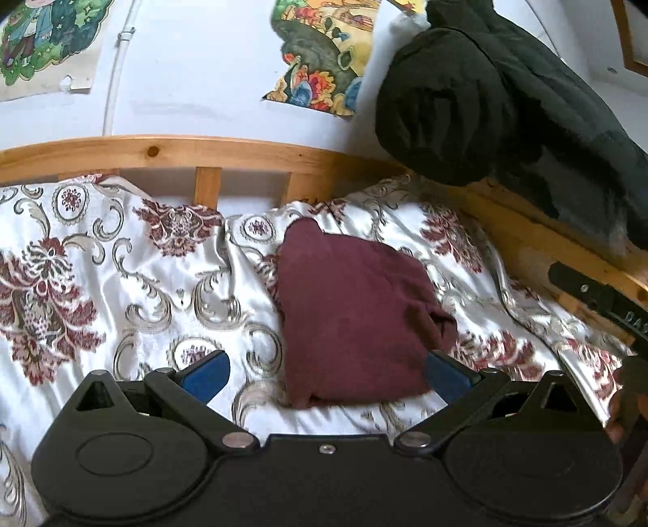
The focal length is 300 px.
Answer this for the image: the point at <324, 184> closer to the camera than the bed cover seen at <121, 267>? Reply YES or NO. NO
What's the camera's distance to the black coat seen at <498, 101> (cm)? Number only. 38.2
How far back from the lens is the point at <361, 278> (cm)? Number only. 42.0
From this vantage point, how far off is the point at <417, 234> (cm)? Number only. 55.7
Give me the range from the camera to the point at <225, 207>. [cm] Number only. 57.3
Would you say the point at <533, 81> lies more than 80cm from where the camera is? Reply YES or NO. NO
